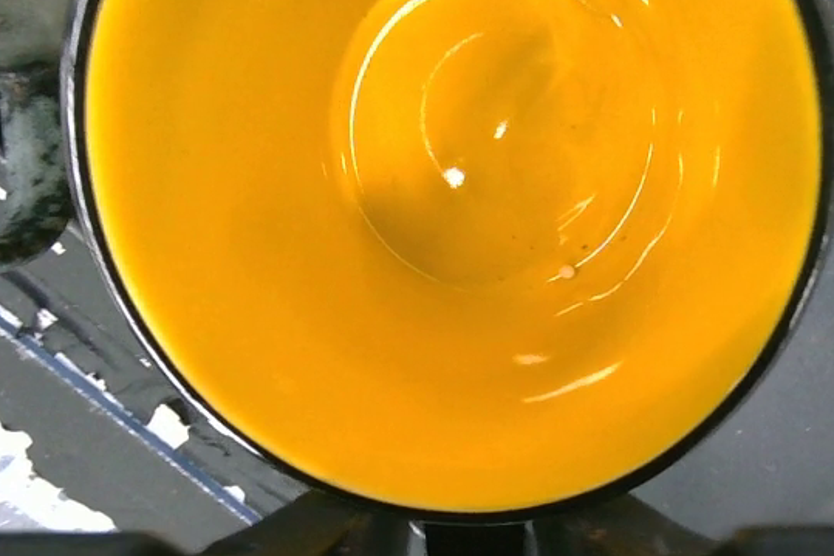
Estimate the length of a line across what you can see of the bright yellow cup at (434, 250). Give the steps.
Actual size ≈ 10.2 cm
Edge pixels: (99, 250), (819, 250)
Size in the image = 819 − 99 = 720 px
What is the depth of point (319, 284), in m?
0.12
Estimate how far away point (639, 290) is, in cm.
11.3
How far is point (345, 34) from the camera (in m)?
0.12
